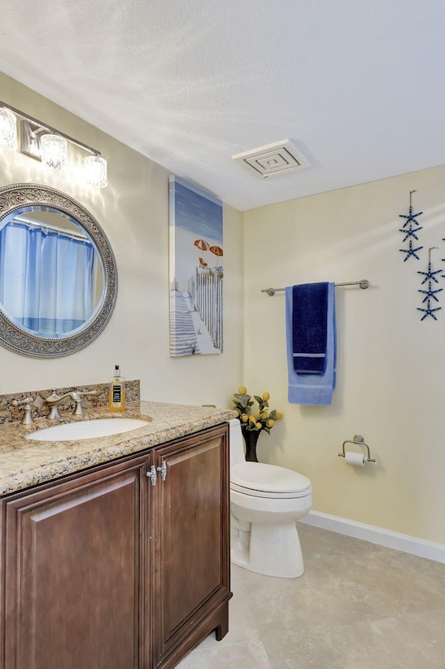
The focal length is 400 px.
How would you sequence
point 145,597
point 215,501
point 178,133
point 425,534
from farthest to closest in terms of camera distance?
1. point 425,534
2. point 178,133
3. point 215,501
4. point 145,597

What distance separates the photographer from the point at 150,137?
199 cm

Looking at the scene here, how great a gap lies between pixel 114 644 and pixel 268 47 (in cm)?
201

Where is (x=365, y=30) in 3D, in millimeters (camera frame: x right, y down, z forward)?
(482, -1023, 1327)

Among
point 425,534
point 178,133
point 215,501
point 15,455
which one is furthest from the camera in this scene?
point 425,534

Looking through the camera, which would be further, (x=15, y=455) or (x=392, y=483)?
(x=392, y=483)

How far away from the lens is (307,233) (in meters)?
2.80

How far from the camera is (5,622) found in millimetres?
924

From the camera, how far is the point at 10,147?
1489 millimetres

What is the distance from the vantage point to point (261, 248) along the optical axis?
9.85ft

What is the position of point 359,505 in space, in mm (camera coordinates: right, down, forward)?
(865, 1083, 2594)

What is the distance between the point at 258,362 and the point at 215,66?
1985 millimetres

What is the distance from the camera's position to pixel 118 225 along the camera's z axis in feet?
6.53

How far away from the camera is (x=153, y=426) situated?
1.41 metres

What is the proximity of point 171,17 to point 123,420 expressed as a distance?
1467 millimetres

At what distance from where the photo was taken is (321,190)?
2677 millimetres

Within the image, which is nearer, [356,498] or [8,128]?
[8,128]

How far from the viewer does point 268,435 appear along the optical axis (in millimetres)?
2973

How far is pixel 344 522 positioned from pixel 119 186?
244 centimetres

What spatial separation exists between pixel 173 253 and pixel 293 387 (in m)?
1.20

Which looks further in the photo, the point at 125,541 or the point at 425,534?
the point at 425,534

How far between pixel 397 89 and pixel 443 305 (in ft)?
4.01

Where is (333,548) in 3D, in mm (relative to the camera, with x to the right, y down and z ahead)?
(667, 1278, 2458)
